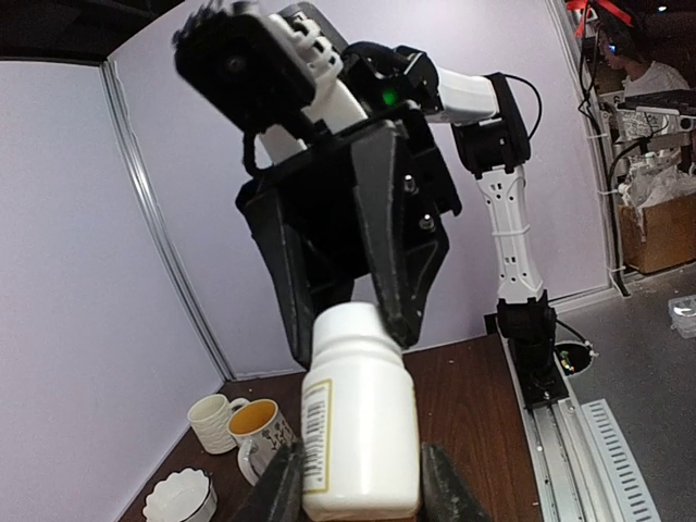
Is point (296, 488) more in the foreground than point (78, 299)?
yes
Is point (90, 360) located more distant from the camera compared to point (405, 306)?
yes
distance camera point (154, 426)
About 68.6 cm.
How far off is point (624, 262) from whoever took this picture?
Its depth is about 66.1 cm.
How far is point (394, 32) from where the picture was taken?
It's about 61.1 cm away.
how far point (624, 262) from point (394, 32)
My estimate is 68.7 cm.
